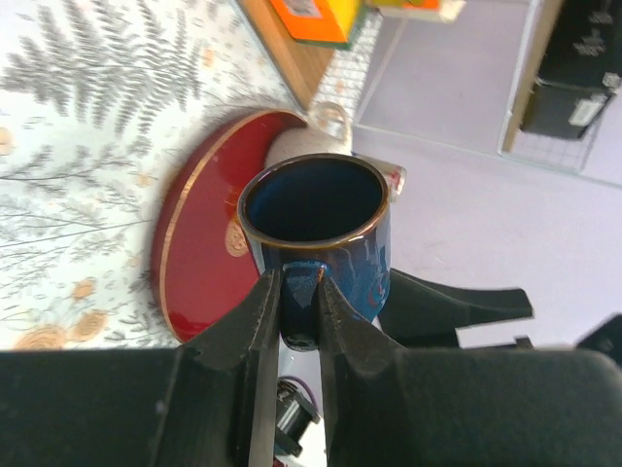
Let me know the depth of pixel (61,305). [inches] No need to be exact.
12 inches

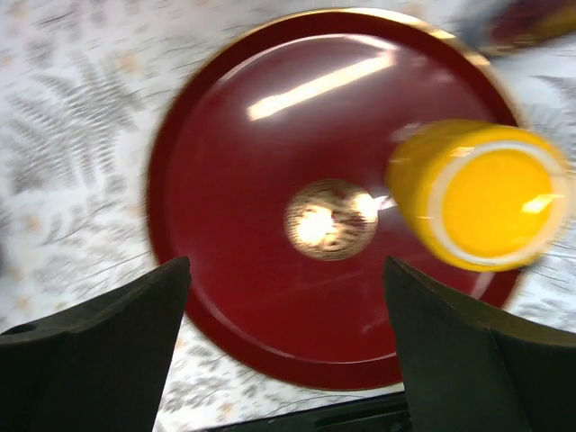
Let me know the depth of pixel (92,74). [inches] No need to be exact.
11 inches

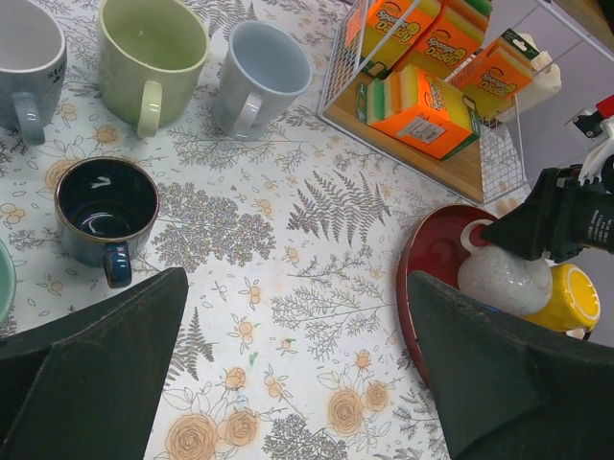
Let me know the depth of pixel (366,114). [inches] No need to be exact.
20 inches

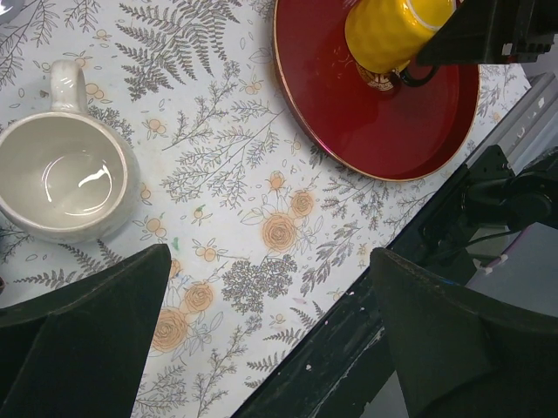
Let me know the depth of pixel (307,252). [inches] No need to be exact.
15 inches

